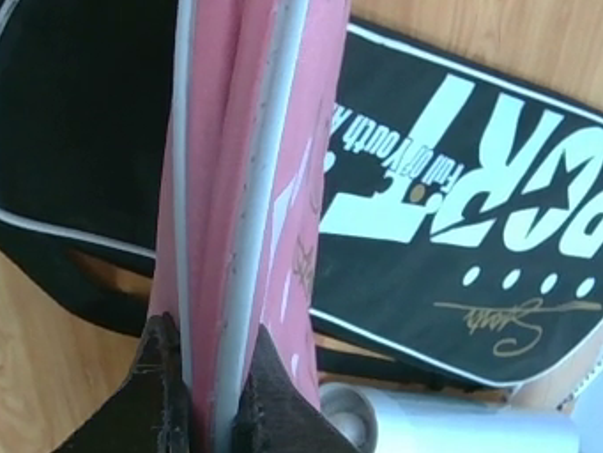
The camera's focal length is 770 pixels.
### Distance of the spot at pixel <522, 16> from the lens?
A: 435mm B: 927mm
A

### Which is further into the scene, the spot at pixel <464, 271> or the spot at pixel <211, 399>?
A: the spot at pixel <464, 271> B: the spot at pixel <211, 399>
A

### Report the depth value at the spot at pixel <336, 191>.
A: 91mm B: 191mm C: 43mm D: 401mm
D

